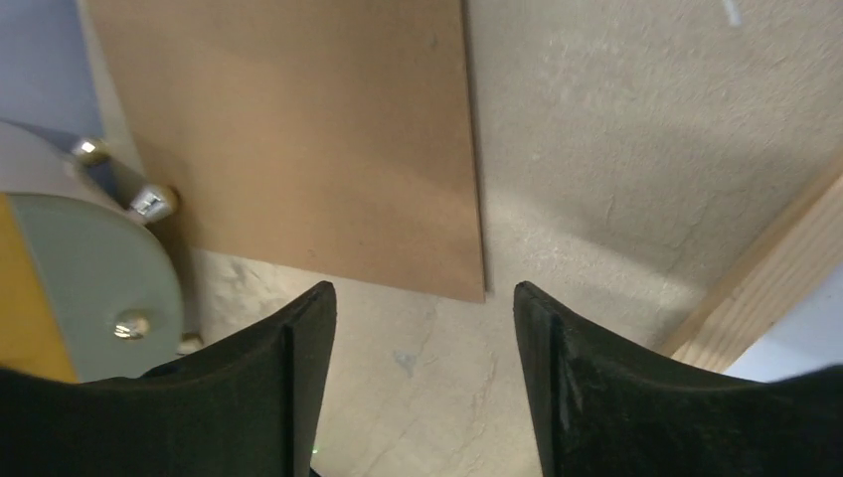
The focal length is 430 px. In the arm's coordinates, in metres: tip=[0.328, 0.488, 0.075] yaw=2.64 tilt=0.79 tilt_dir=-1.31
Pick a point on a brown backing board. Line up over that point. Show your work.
Brown backing board: pixel (293, 98)
Going straight down, the gripper lands at: (495, 244)
Gap right in the image ≈ -0.116 m
Gap up in the image ≈ 0.060 m
Image right, in the arm's axes = (cos(yaw), sin(yaw)) = (cos(2.64), sin(2.64)) = (-0.877, 0.481)
Image up, in the arm's axes = (-sin(yaw), cos(yaw)) = (-0.481, -0.877)
Move = gap right * image right + gap up * image up = -0.116 * (-0.877, 0.481) + 0.060 * (-0.481, -0.877) = (0.073, -0.108) m
Target = tip + move = (0.328, 0.488) + (0.073, -0.108) = (0.401, 0.380) m
Length of the move = sqrt(0.073^2 + (-0.108)^2) = 0.130 m
Lined up already (within 0.02 m)? 0.130 >= 0.02, so no
